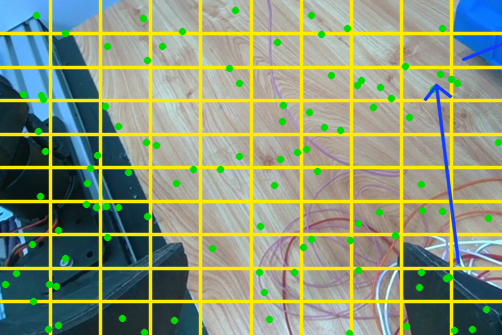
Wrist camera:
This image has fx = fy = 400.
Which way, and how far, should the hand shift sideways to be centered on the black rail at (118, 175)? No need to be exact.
left by 18 cm
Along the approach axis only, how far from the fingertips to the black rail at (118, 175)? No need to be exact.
~20 cm
